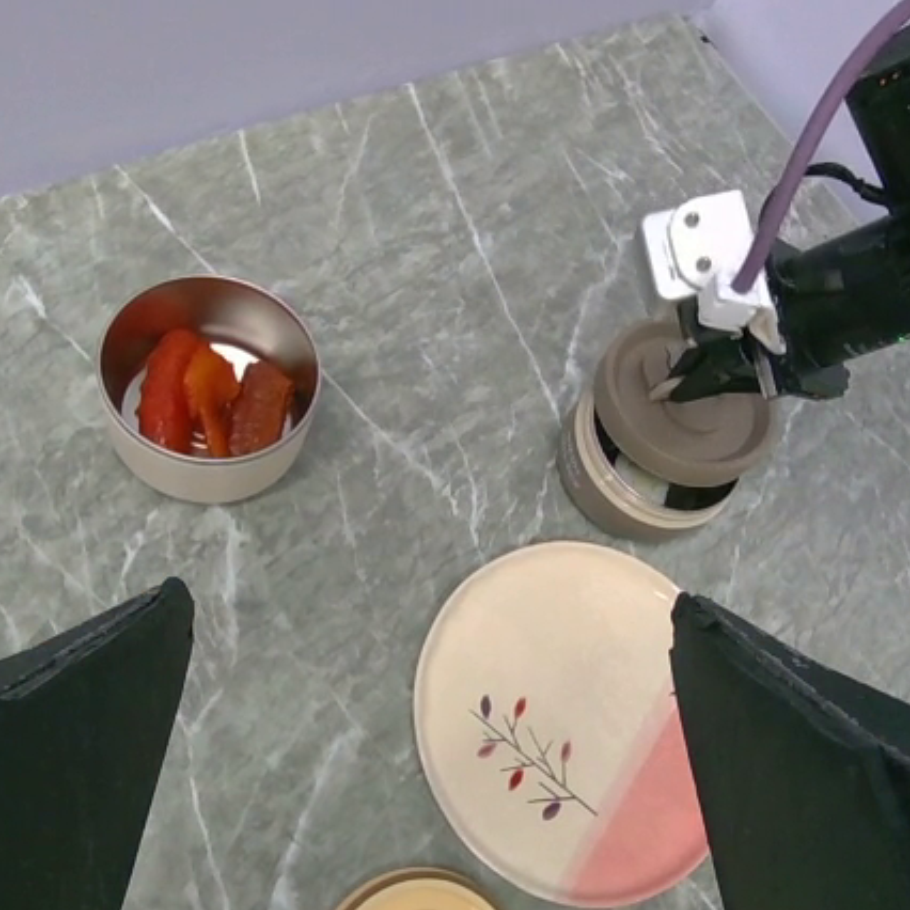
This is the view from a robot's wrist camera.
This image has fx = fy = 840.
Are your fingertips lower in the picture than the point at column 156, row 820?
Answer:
no
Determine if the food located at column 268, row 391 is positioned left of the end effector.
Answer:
yes
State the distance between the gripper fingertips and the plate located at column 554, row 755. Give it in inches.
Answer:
14.0in
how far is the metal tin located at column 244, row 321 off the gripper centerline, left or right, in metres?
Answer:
0.126m to the left
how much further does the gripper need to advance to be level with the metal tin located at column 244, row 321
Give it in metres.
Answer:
0.312m
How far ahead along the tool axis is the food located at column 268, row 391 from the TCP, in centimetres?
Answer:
27.7cm
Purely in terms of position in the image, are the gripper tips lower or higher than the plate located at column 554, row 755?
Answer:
higher
